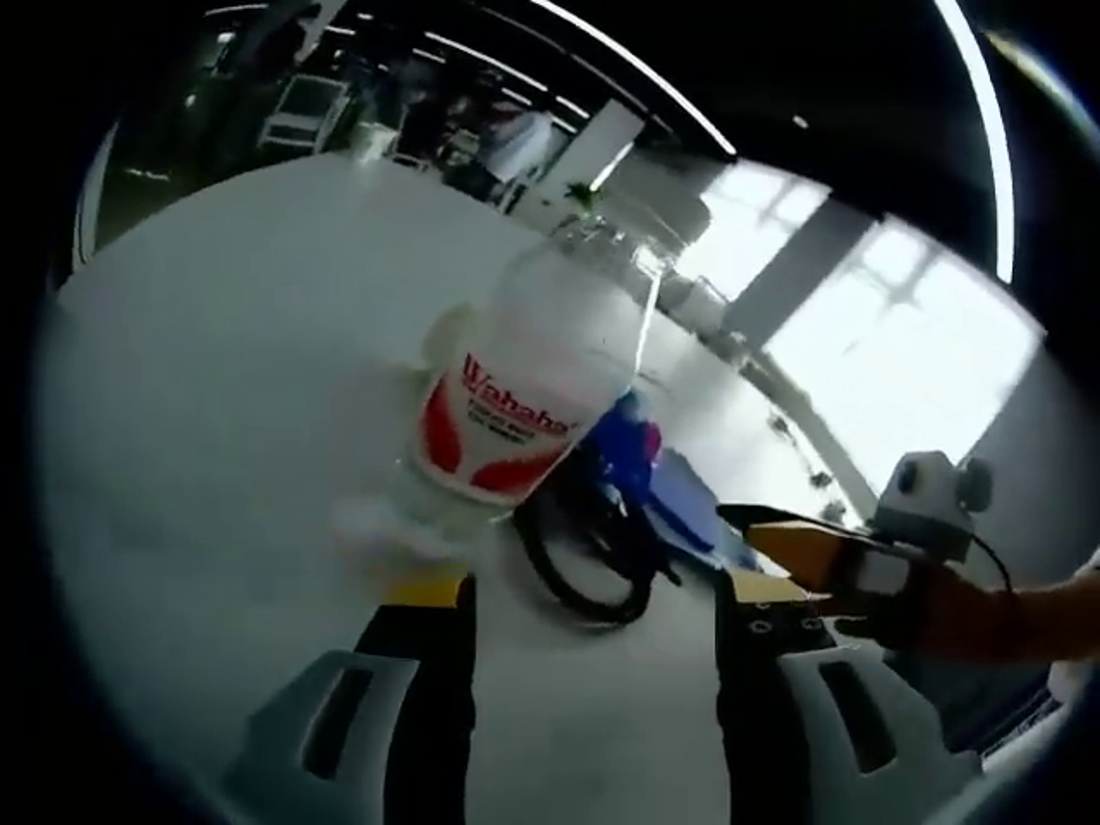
Prompt: What's the minimum gripper opening that fits around the red-and-white label?
[a] 21 mm [b] 46 mm
Response: b

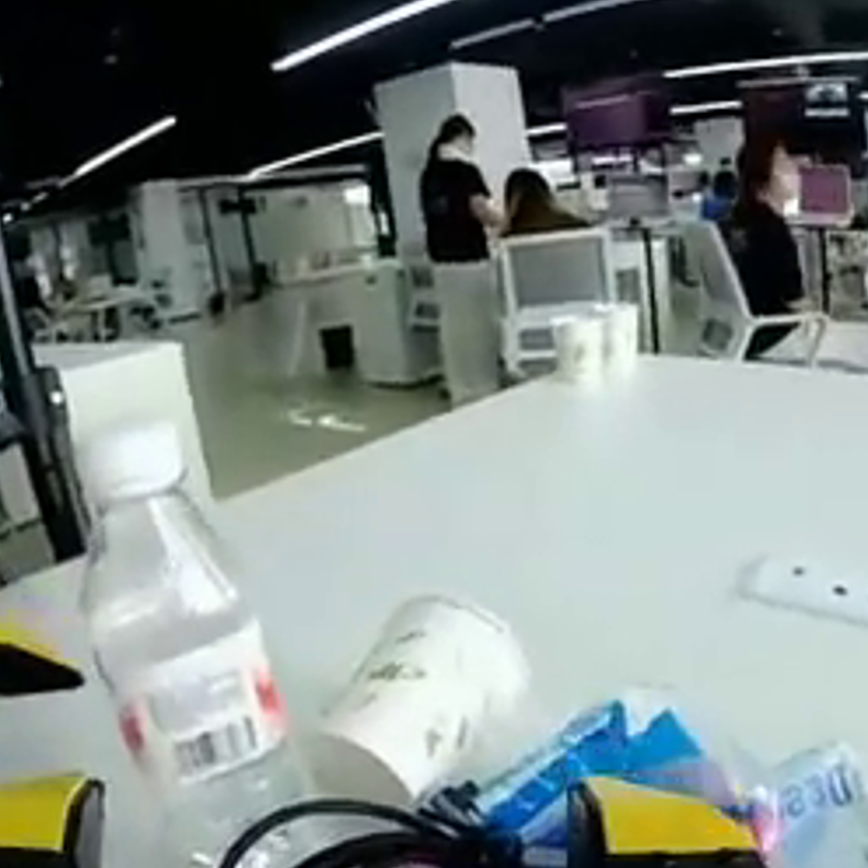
Prompt: What's the minimum gripper opening that fits around the bottle?
[a] 24 mm [b] 12 mm [c] 50 mm
Response: c

